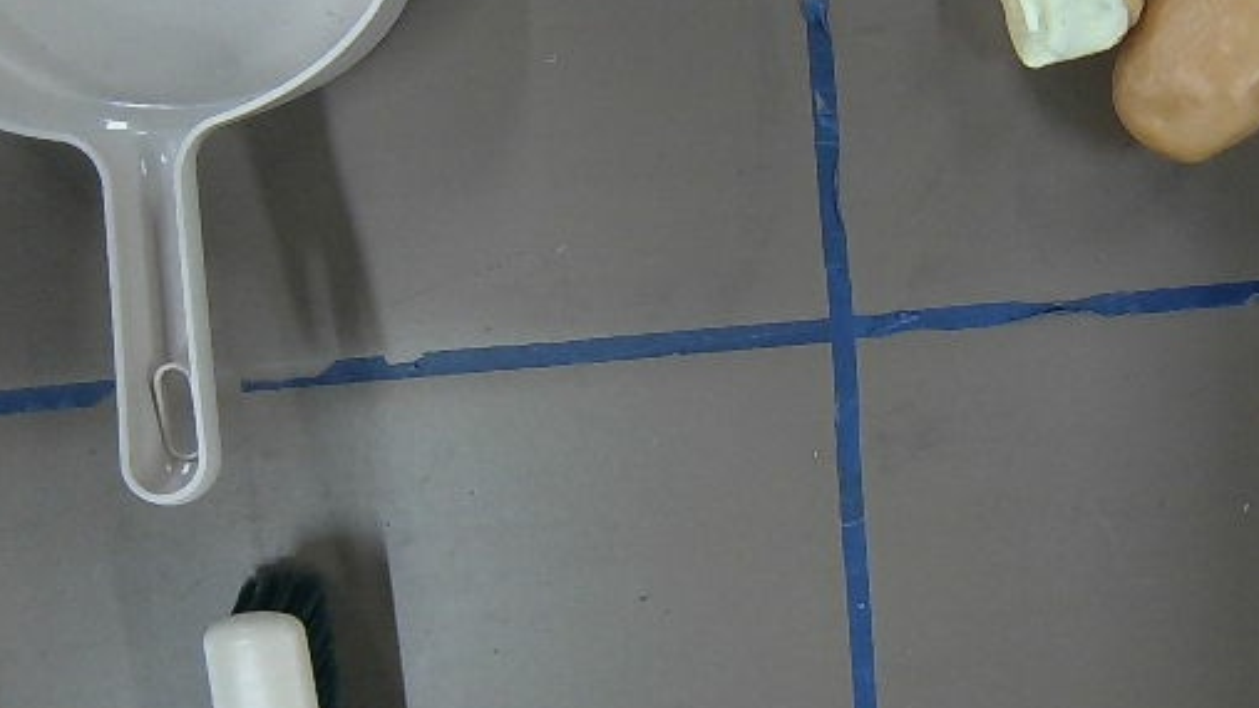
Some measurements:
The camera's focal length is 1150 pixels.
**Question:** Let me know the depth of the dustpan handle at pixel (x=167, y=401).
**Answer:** 0.402 m

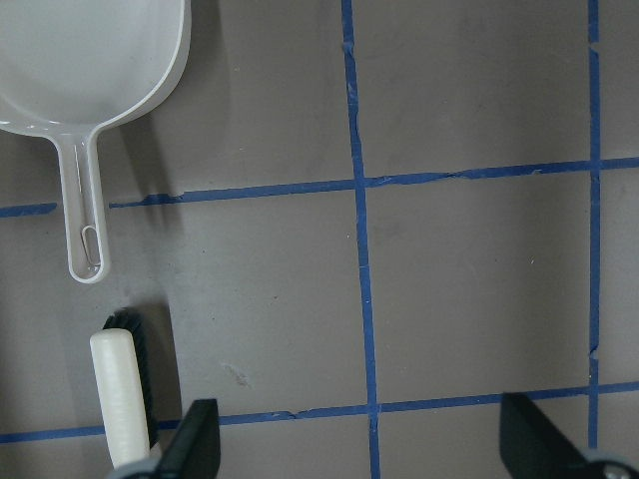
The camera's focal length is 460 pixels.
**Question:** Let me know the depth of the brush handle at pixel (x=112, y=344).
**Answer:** 0.423 m

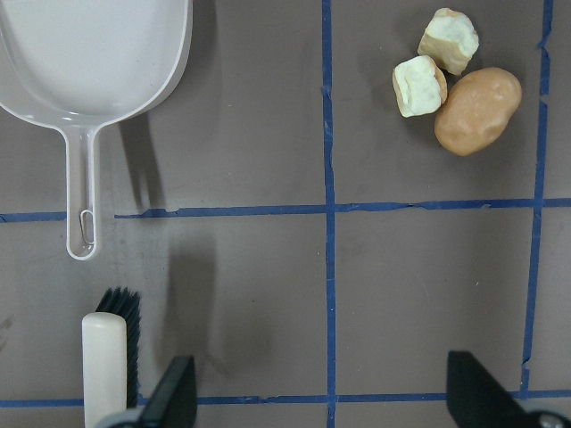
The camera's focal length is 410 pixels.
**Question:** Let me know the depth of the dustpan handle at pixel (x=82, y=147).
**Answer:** 0.410 m

